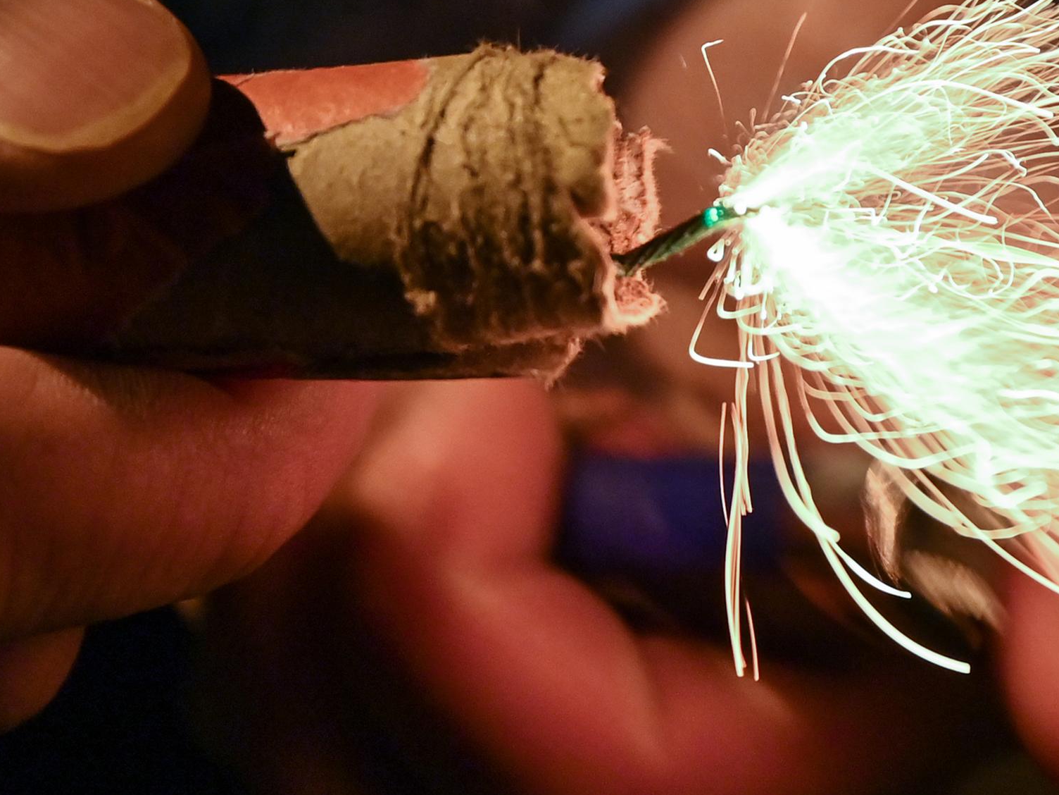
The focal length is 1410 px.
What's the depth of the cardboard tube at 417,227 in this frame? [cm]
about 9.7 cm
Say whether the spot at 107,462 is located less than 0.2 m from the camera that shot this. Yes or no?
yes
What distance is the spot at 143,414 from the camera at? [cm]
about 10.7 cm
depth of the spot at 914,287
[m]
about 0.130 m
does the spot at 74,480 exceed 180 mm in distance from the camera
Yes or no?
no
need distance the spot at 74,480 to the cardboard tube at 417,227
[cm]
about 3.3 cm
